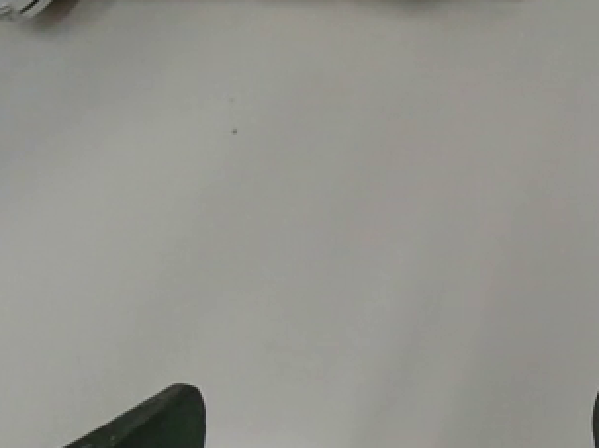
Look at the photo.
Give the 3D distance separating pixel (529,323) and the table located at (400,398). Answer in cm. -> 7.2
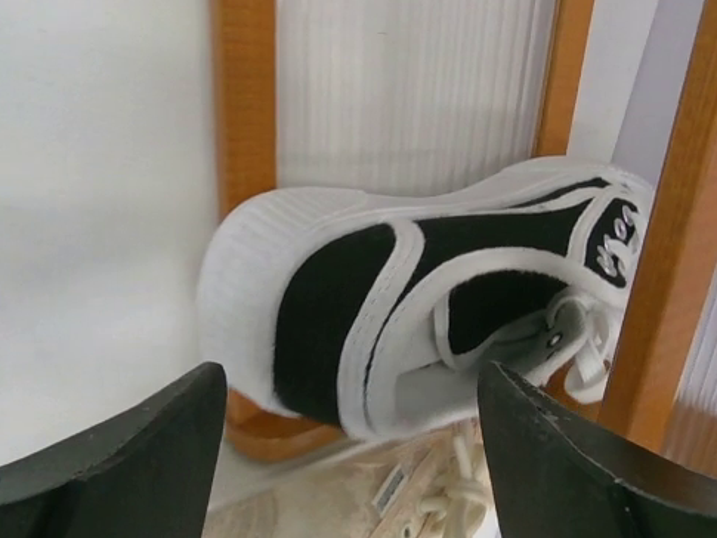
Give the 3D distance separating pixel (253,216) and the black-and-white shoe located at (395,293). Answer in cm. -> 5.8
